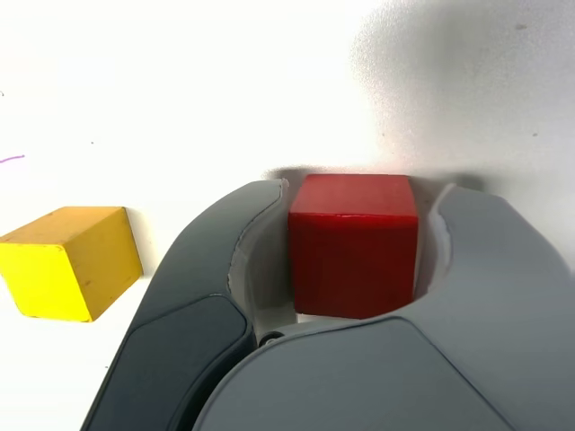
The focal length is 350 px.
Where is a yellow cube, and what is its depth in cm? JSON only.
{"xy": [67, 260], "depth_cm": 14.3}
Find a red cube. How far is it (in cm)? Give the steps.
Position in the image: (353, 243)
Edge pixels: (288, 246), (417, 246)
Apparent size = 417 - 288 = 129 px
Actual size ~ 4.0 cm
Distance = focal length * actual size / apparent size = 350 * 4.0 / 129 = 10.9 cm
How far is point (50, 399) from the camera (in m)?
0.265
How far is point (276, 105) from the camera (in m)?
0.139
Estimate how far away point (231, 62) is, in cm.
13.6
